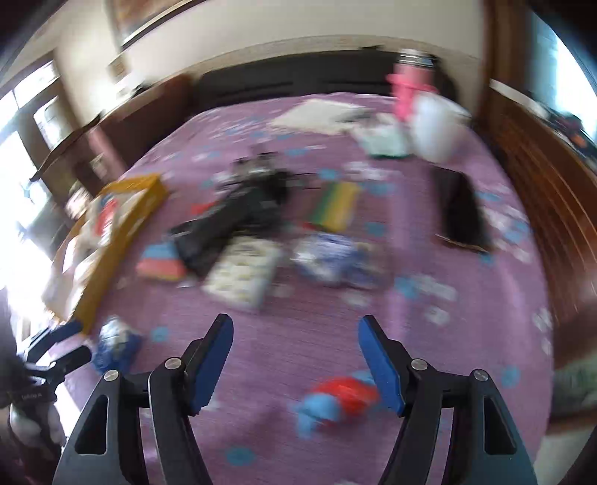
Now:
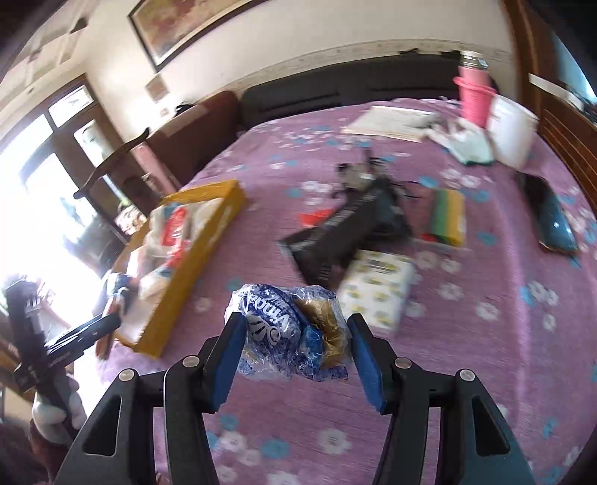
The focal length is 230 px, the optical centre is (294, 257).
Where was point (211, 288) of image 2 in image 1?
[129, 269]
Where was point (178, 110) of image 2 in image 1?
[135, 92]
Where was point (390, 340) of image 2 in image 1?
[255, 317]
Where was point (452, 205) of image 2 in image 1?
[339, 197]
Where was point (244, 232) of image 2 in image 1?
[161, 219]
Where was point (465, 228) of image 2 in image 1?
[351, 218]
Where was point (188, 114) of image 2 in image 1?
[141, 97]
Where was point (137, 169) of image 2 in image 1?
[89, 152]
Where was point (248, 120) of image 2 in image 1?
[202, 104]
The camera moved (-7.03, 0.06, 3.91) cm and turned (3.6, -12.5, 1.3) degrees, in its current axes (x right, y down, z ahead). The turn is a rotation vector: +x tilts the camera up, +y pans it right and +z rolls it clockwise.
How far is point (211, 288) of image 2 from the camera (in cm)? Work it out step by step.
In image 1: (129, 269)
Lens distortion: too large to triangulate
Depth by eye: about 28.3 cm
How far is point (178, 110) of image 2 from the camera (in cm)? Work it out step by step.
In image 1: (135, 92)
Lens distortion: too large to triangulate
Depth by eye: about 175.5 cm
